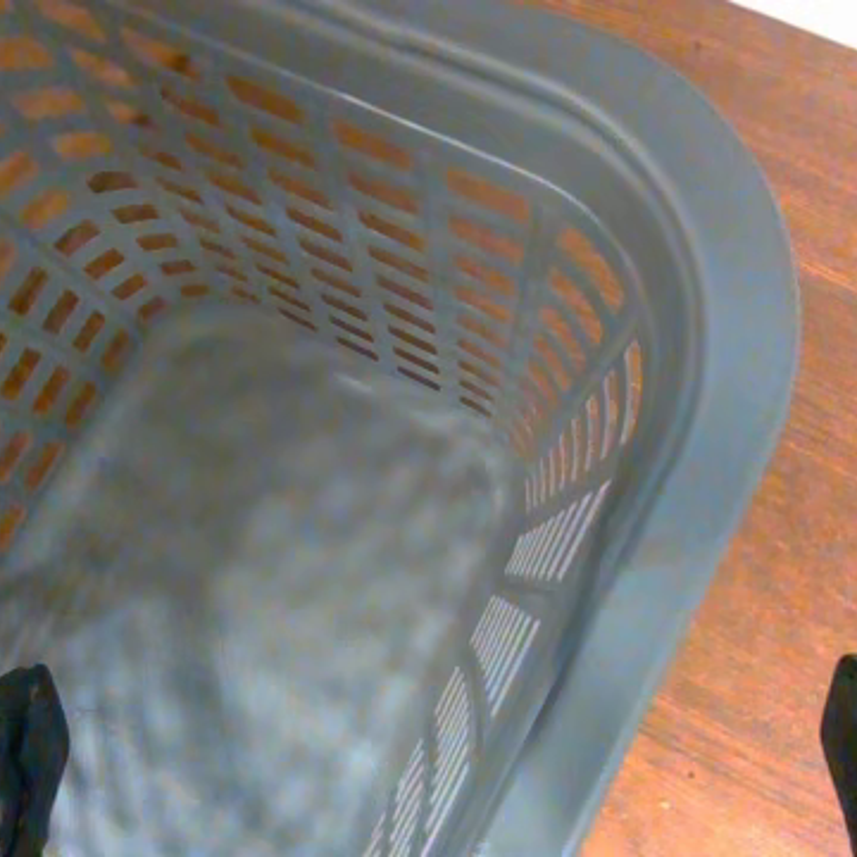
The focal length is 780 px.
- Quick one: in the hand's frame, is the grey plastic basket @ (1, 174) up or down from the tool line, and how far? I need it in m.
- up: 0.030 m
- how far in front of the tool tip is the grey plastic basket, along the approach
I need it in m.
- 0.239 m
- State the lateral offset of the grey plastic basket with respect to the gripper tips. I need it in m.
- left: 0.174 m
